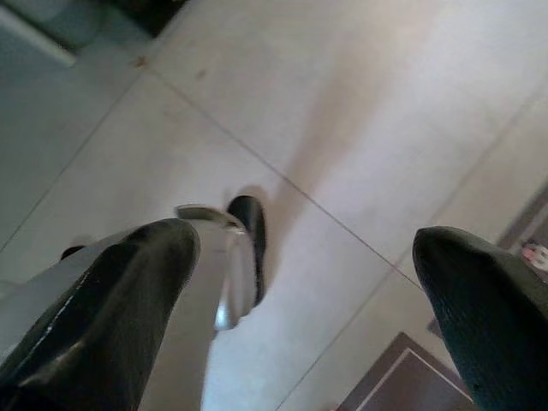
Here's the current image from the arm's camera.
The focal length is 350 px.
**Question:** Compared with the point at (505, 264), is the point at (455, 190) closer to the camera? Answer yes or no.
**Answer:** No.

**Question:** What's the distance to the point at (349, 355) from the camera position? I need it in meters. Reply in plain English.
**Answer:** Looks like 0.631 meters.

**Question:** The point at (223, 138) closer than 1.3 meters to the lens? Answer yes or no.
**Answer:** Yes.

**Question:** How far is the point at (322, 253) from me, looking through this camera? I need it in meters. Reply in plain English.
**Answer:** 0.623 meters or so.

